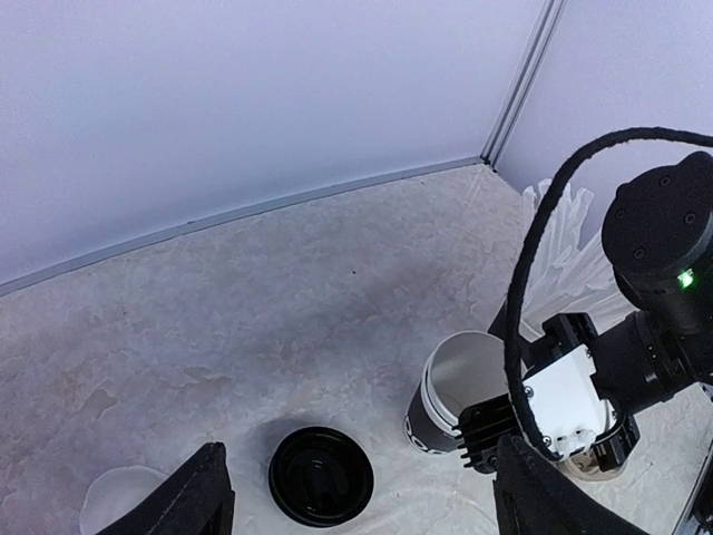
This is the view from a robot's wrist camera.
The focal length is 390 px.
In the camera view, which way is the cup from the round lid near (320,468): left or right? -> right
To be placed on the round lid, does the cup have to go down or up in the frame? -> down
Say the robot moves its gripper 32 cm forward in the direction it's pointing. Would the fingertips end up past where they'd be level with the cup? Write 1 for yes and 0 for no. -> 1
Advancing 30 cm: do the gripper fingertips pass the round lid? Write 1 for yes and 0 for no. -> 1
